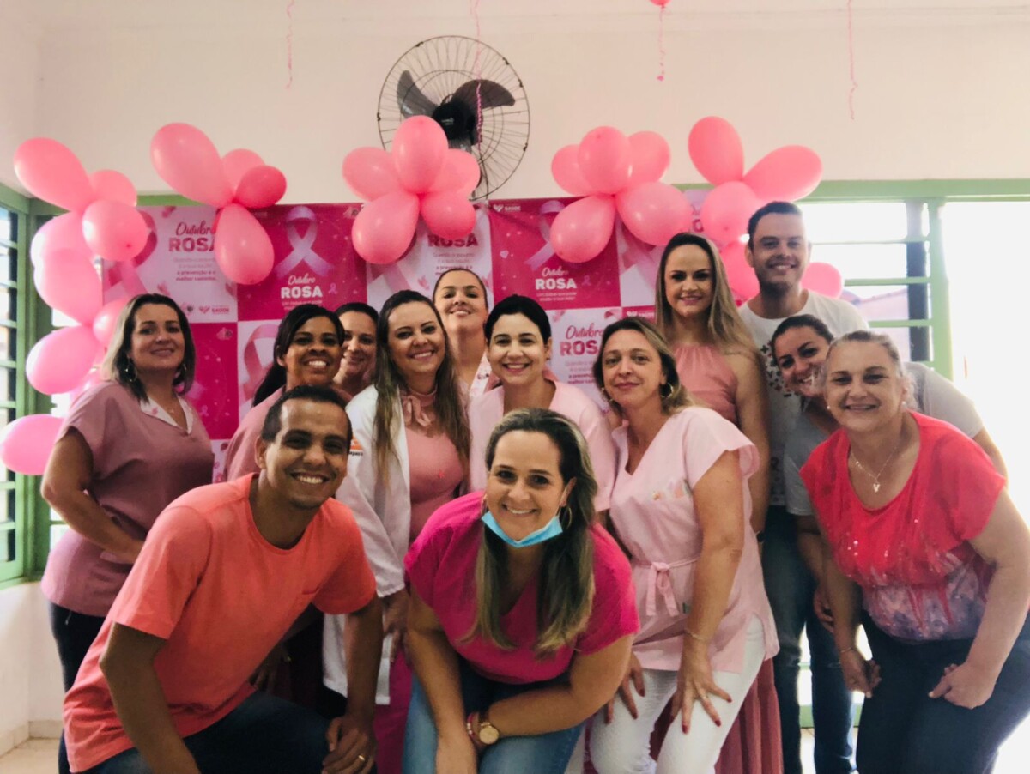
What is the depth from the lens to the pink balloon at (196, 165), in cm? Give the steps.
Opposite edges: (173, 122), (216, 208)
Actual size parallel to the image plane ~ 34.6 cm
Size in the image = sqrt((216 - 173)**2 + (208 - 122)**2) = 96 px
Focal length ~ 730 px
Depth = focal length * actual size / size in the image = 730 * 34.6 / 96 = 263.1 cm
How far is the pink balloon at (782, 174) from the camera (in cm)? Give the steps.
Opposite edges: (742, 178), (821, 178)
Actual size parallel to the image plane ~ 30.4 cm
Size in the image = 821 - 742 = 79 px
Depth = focal length * actual size / size in the image = 730 * 30.4 / 79 = 280.9 cm
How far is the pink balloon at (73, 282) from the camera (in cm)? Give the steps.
Opposite edges: (74, 249), (75, 321)
Actual size parallel to the image plane ~ 27.0 cm
Size in the image = sqrt((75 - 74)**2 + (321 - 249)**2) = 72 px
Depth = focal length * actual size / size in the image = 730 * 27.0 / 72 = 273.8 cm
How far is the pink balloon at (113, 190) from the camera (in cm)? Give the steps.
Opposite edges: (89, 181), (136, 191)
Actual size parallel to the image plane ~ 18.9 cm
Size in the image = sqrt((136 - 89)**2 + (191 - 181)**2) = 48 px
Depth = focal length * actual size / size in the image = 730 * 18.9 / 48 = 287.4 cm
